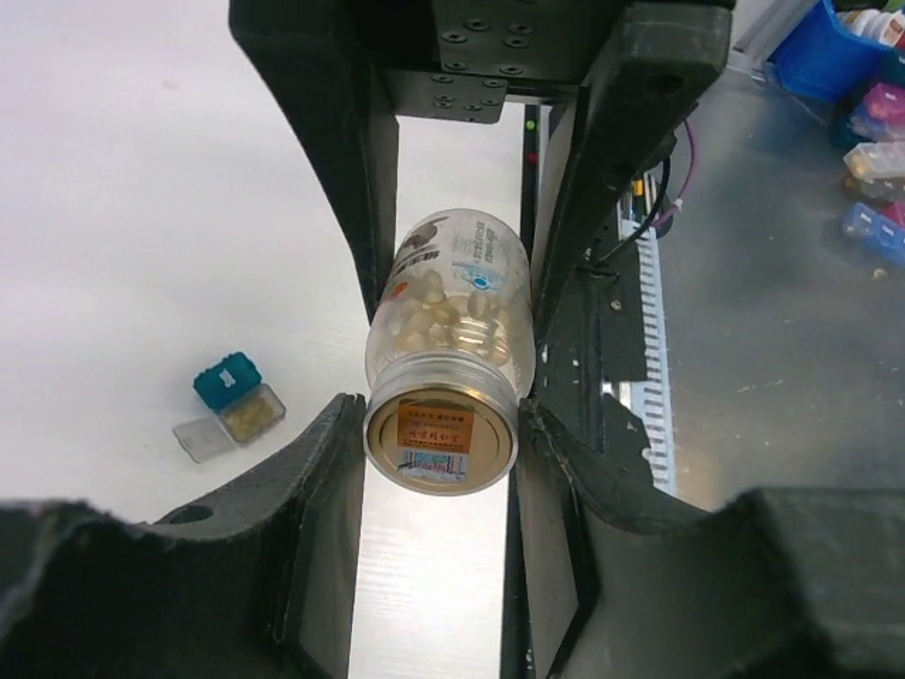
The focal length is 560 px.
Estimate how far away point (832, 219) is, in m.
0.64
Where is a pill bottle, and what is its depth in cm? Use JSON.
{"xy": [450, 340], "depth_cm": 14.2}
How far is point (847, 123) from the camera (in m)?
0.68
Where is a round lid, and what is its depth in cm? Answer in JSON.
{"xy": [439, 442], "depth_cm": 13.9}
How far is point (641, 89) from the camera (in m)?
0.12
